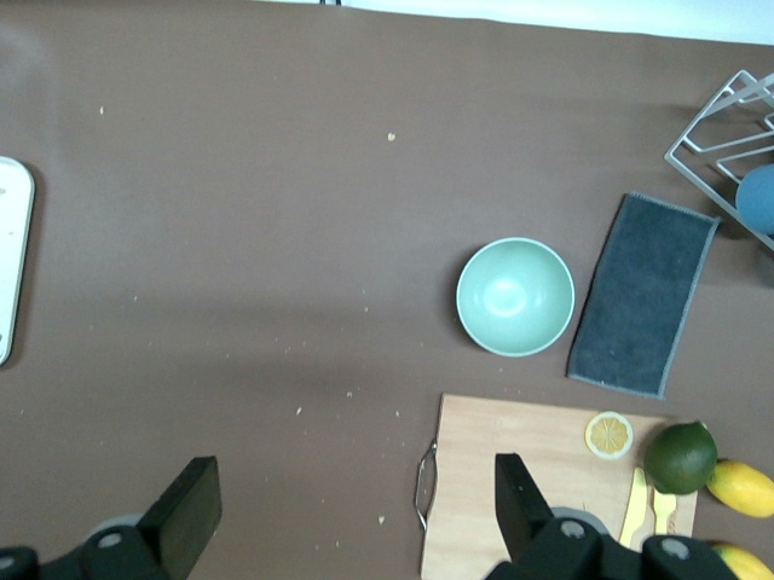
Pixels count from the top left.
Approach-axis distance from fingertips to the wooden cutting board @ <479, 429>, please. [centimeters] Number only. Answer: 38.5
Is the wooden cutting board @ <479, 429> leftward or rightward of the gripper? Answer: right
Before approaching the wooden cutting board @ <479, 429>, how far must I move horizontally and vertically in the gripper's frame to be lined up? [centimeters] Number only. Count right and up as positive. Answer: 12.3, -15.3
